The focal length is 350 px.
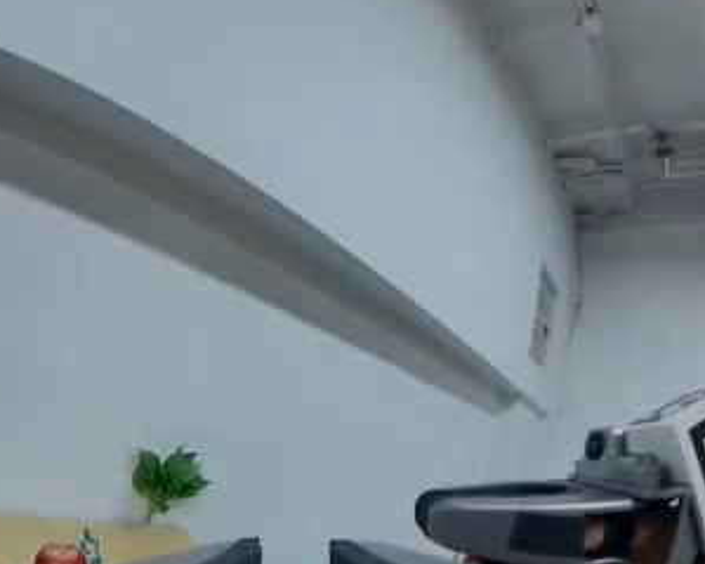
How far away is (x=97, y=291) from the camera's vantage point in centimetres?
59.7

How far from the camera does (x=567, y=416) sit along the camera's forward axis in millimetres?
2443

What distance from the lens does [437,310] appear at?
1.171 m

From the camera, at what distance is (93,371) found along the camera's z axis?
571mm

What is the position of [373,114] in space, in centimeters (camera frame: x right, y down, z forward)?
(6.5, -47.3, 100.5)

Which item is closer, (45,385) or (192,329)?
(45,385)

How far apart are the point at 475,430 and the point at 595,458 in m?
1.739

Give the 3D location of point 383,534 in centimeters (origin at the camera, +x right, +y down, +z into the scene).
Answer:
(14.9, 98.3, 118.1)

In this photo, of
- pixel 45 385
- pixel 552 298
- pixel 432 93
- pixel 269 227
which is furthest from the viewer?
pixel 552 298

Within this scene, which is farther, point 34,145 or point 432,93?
point 432,93

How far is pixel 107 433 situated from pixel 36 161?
0.559 metres

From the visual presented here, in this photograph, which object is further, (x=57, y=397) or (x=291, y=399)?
(x=291, y=399)

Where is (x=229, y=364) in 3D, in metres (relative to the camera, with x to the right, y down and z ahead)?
(-0.290, 0.190, 0.791)

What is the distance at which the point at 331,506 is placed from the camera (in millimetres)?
989

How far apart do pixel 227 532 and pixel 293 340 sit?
0.547 metres

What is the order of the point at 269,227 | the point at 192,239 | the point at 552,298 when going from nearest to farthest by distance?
the point at 192,239 → the point at 269,227 → the point at 552,298

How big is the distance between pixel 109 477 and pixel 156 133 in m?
0.689

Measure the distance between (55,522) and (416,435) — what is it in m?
1.236

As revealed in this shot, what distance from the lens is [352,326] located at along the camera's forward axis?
1093 mm

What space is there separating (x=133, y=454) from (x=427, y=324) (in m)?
0.993

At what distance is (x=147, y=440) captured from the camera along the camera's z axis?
2.057 feet

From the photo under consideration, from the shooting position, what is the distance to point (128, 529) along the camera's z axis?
1.755 ft

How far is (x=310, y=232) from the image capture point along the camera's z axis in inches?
32.70
